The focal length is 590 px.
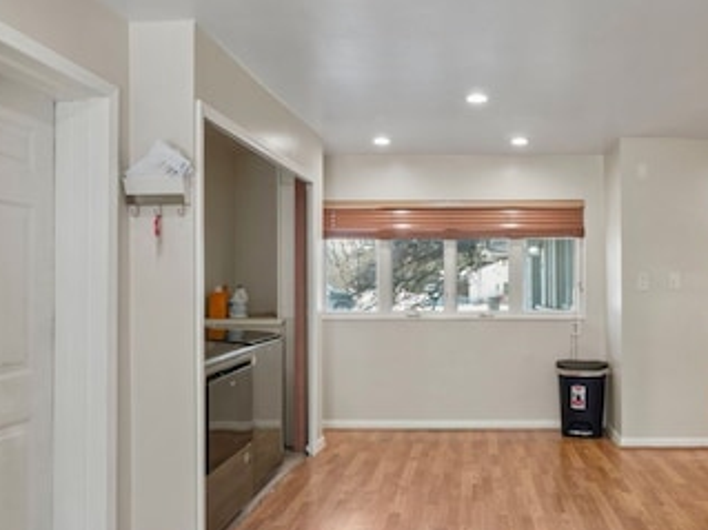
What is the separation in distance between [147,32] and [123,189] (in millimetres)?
698

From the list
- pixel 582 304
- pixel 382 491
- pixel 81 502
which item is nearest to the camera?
pixel 81 502

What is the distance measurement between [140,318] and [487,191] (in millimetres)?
3137

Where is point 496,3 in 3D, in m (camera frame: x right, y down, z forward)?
(0.58, -1.03, 2.31)

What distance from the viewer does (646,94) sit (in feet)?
10.6

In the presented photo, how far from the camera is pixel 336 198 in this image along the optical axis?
5.24m

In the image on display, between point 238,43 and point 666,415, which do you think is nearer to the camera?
point 238,43

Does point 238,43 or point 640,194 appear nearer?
point 238,43

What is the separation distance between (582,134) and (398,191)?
164 centimetres

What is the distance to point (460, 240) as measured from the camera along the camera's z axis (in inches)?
200

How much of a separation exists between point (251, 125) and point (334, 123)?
3.18ft

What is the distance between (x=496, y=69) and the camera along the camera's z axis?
3.01 m

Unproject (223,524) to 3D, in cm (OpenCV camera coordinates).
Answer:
(-62, 131, 312)

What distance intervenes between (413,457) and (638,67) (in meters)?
2.98

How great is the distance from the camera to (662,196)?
4114 millimetres

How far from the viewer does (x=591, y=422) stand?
14.5 feet

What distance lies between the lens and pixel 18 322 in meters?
2.48

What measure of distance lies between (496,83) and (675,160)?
189 cm

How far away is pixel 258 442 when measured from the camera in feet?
12.0

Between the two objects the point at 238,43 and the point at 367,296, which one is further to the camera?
the point at 367,296

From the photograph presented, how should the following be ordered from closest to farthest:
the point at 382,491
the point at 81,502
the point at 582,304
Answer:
1. the point at 81,502
2. the point at 382,491
3. the point at 582,304

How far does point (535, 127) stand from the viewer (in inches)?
160

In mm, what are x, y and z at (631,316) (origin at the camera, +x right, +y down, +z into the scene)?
(2118, 387, 4132)
